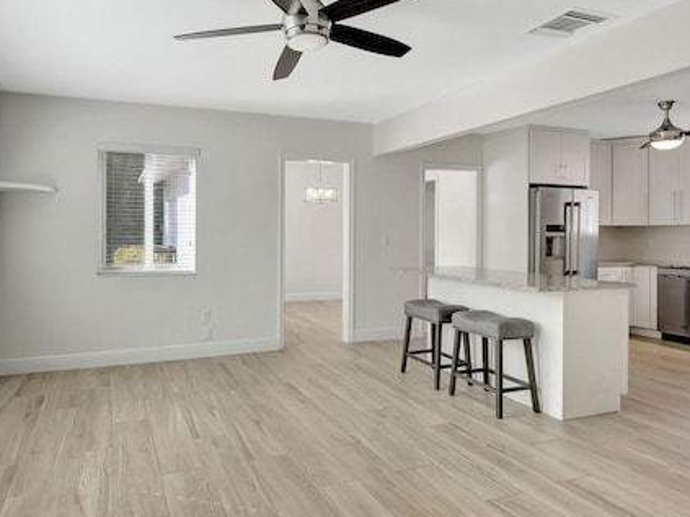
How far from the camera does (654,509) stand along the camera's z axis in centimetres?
253

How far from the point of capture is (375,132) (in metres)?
5.73

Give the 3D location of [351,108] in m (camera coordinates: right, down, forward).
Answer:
(0.05, -1.54, 4.97)

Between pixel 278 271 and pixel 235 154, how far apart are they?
1333mm

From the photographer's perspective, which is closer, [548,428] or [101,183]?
[548,428]

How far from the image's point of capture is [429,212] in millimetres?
8177

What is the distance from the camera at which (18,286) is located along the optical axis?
415cm

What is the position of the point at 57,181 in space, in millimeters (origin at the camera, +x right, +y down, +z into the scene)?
(-2654, -709, 4223)

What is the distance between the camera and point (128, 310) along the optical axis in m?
4.60

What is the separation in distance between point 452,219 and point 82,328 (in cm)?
475

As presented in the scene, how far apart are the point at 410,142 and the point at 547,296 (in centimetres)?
214

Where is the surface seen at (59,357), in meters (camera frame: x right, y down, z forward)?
(-2.66, 0.93, 4.33)

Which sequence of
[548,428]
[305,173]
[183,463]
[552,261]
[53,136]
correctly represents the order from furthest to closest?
[305,173]
[552,261]
[53,136]
[548,428]
[183,463]

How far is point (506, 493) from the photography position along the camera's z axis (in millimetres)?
2600

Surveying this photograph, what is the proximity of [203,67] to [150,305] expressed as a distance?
7.83ft

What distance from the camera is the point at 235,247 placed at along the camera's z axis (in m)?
5.05

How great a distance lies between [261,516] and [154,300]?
2966 millimetres

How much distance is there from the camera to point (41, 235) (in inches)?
165

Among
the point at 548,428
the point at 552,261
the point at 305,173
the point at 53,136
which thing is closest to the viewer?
the point at 548,428

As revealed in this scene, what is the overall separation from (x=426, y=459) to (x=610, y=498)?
0.88m

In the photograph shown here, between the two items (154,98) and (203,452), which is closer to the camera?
(203,452)

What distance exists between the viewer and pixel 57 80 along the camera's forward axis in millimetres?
3762

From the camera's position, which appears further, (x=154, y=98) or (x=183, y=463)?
(x=154, y=98)
